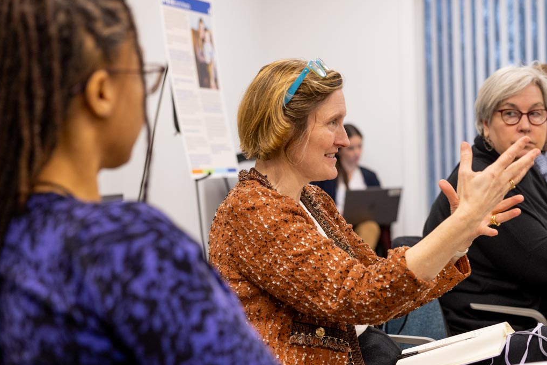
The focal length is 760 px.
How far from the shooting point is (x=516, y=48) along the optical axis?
19.8 feet

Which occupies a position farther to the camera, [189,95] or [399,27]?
[399,27]

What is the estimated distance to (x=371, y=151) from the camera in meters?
6.19

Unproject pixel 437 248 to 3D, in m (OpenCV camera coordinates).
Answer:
(0.32, 0.13, 1.46)

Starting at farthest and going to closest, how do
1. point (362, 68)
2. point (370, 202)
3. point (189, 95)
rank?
point (362, 68) > point (370, 202) > point (189, 95)

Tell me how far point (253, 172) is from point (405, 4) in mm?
4640

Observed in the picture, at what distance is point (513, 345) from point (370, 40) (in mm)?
4768

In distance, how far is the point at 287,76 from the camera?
1804 mm

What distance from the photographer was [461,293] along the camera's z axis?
2.37 meters

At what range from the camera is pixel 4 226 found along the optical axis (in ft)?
2.69

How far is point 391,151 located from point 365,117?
35cm

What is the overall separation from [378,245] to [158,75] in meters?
4.69

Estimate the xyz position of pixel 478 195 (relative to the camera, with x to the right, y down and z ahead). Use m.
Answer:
(0.40, 0.03, 1.46)

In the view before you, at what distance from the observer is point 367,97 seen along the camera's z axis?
6.16m

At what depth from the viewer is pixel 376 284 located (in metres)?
1.48

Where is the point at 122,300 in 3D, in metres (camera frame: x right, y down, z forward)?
(-0.15, 0.11, 0.73)

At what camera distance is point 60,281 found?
0.76 metres

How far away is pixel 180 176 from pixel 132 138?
3932 millimetres

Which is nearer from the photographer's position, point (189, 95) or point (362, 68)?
point (189, 95)

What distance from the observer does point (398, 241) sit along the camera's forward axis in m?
2.69

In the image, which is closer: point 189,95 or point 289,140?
point 289,140

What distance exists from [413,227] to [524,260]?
3953 millimetres

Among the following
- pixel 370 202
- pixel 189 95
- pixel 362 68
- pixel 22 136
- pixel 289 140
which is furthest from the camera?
pixel 362 68
